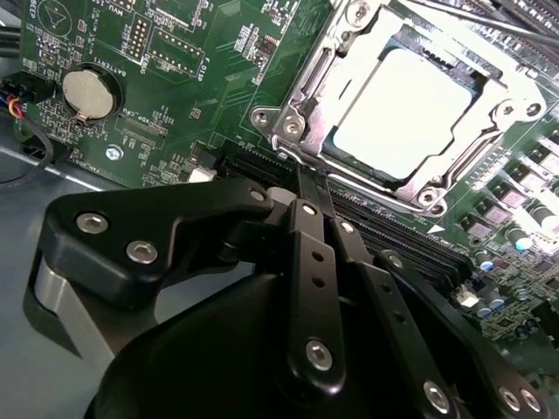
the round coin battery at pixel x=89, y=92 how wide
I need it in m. 0.023 meters.
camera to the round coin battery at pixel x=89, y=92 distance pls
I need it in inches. 5.4 inches.
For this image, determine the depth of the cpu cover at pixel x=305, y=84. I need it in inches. 5.2 inches.
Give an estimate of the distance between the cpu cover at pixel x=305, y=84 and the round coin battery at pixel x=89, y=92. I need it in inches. 3.4 inches.
